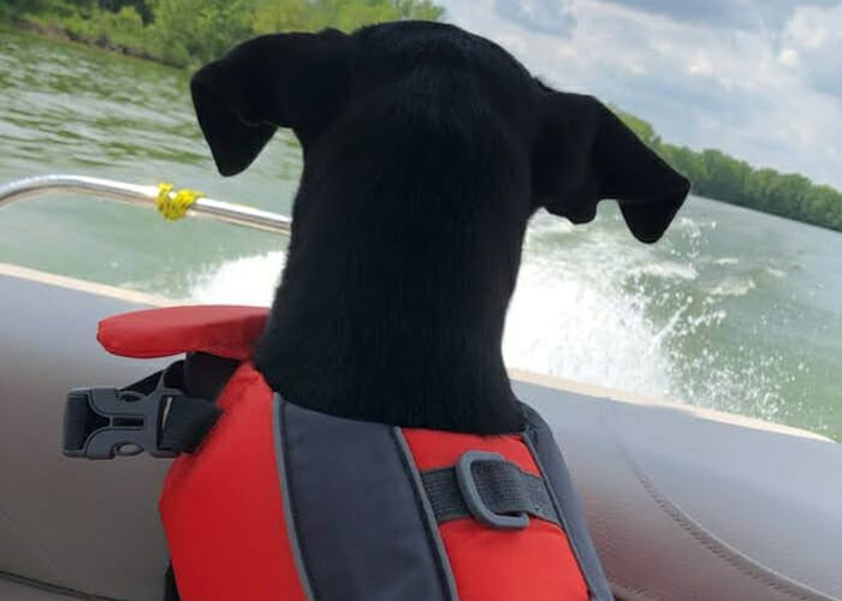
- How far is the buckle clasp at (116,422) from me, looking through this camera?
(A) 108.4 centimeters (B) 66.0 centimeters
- B
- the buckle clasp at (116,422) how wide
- 3.1 centimeters.
